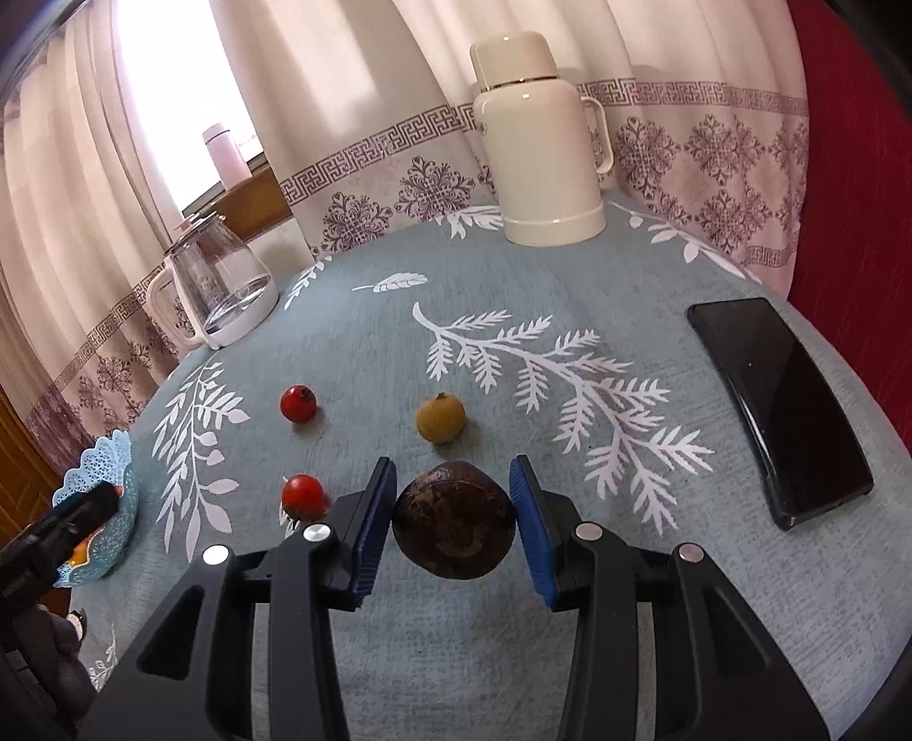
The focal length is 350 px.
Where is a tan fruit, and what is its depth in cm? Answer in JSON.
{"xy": [442, 415], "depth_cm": 19.2}
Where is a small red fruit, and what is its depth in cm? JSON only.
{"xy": [299, 402], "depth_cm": 24.9}
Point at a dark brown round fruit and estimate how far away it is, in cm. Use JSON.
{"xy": [454, 521], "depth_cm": 9.9}
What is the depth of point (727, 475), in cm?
12.6
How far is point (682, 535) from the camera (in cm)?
11.7
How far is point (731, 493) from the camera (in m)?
0.118
